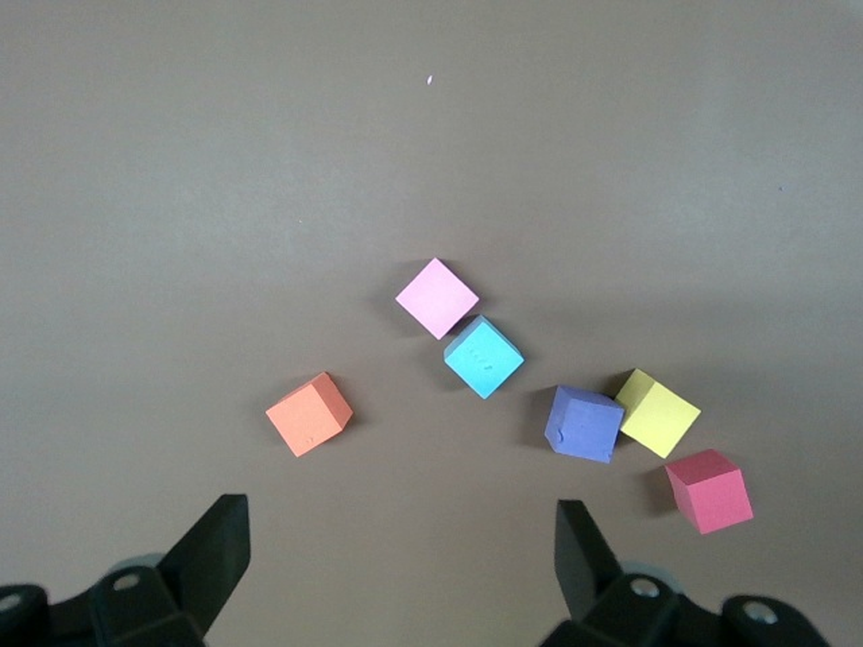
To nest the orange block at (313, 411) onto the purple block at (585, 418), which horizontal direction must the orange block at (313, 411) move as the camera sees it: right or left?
Right
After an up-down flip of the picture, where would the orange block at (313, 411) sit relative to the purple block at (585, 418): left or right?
Left
